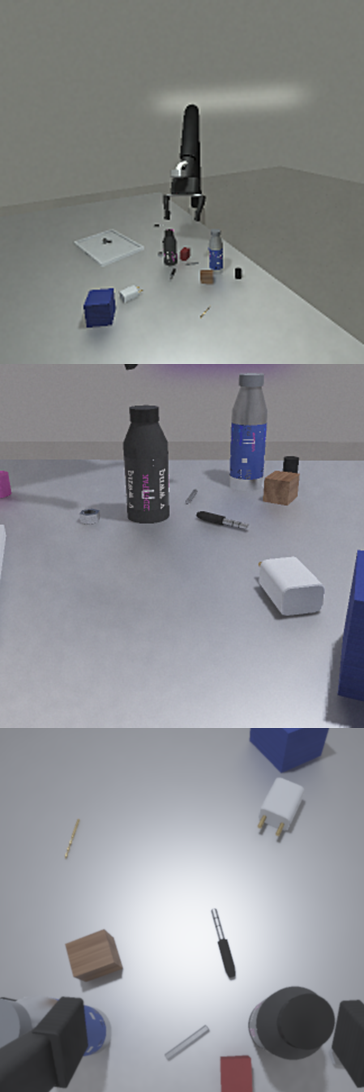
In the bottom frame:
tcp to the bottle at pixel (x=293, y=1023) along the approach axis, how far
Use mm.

About 38 mm.

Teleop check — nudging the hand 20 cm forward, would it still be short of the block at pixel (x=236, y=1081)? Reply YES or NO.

NO.

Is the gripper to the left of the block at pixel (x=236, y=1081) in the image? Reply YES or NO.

YES.

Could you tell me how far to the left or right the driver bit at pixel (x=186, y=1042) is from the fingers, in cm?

Left: 1.3 cm.

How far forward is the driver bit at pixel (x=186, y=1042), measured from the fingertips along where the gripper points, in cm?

About 13.3 cm.

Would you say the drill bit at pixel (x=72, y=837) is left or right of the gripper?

Left.

